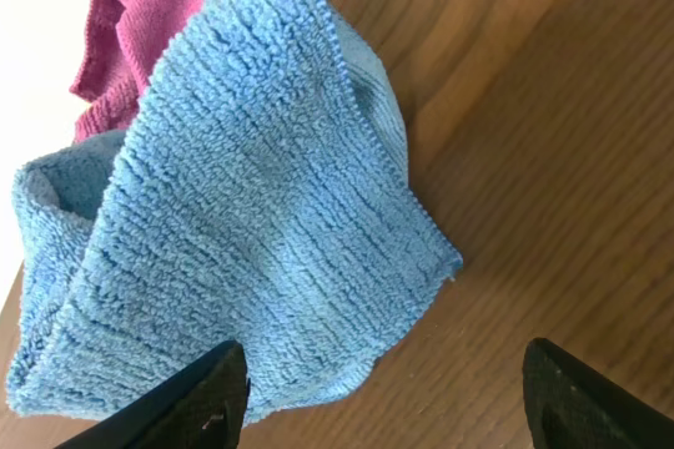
Give the sideways, vertical and forward/back distances from the fingertips to the cloth at column 235, row 226. In cm, please.
4.5 cm left, 1.8 cm up, 4.2 cm forward
